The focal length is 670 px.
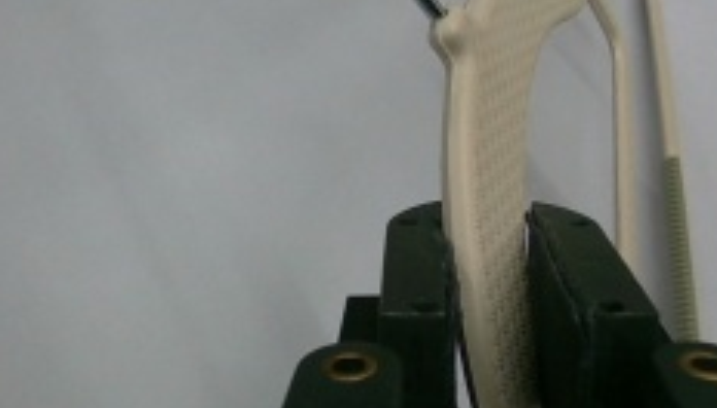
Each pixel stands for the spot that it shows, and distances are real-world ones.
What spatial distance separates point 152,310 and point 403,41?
0.130 meters

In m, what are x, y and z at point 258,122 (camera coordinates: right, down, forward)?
(-0.031, -0.025, 0.215)

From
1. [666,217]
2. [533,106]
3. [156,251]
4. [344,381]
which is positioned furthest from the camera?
[533,106]

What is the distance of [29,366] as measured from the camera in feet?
0.537

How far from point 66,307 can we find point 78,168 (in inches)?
1.72

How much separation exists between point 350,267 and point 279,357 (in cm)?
3.2

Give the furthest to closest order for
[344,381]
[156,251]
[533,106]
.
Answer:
[533,106], [156,251], [344,381]

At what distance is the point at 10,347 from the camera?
6.53 inches

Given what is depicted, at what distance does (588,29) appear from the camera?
0.856 ft

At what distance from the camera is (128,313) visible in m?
0.174

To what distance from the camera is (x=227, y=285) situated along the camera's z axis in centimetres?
18.1

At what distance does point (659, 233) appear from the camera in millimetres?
205

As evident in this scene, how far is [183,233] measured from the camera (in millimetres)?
189

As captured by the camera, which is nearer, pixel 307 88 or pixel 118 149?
pixel 118 149

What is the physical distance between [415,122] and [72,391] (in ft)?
0.412

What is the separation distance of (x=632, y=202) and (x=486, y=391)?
15.1 cm

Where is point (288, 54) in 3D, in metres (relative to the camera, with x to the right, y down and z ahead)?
(-0.023, -0.051, 0.234)

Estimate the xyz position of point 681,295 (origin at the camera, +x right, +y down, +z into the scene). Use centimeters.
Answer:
(9.6, 2.7, 19.1)

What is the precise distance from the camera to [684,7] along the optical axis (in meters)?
0.277

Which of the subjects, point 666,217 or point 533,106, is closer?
point 666,217

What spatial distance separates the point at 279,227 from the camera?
0.632 feet

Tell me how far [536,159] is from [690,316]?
68mm

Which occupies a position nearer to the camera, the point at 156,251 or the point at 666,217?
the point at 156,251
